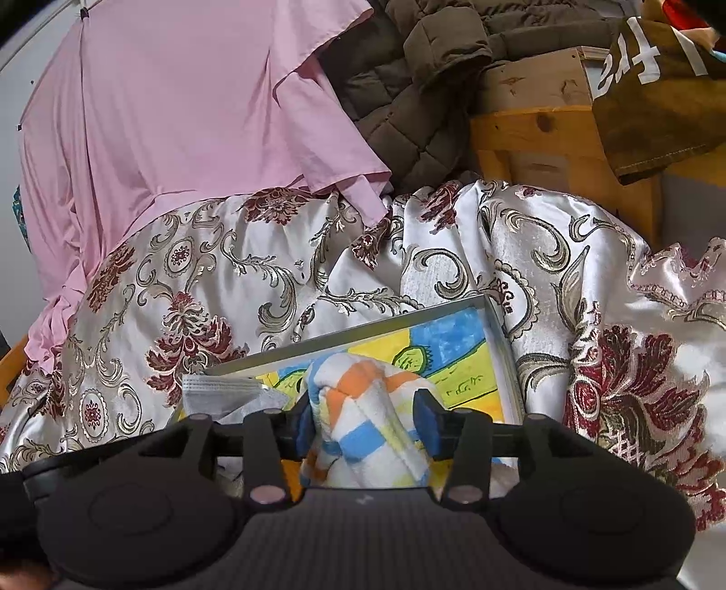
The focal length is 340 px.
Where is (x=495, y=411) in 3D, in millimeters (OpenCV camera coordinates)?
(88, 66, 214)

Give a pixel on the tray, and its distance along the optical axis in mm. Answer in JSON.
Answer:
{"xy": [497, 336], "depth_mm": 250}

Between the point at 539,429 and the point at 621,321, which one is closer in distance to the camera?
the point at 539,429

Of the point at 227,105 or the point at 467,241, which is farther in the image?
the point at 227,105

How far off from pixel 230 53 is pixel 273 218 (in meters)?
0.609

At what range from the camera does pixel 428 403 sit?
0.109 m

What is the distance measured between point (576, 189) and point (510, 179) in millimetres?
150

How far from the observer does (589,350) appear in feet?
0.478

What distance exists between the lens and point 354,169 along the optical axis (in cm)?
51.8

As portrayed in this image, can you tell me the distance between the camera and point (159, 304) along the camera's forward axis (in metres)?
0.442

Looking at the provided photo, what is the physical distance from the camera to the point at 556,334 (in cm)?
20.0

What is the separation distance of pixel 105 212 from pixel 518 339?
104.0cm

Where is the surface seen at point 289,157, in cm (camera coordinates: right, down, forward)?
(-18.9, -38.3, 73.8)

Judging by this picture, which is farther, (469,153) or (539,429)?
(469,153)

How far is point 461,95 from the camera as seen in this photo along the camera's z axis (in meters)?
0.420

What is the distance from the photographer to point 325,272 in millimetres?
460

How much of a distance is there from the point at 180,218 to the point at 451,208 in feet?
1.545

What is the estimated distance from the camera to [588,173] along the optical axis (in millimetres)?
265
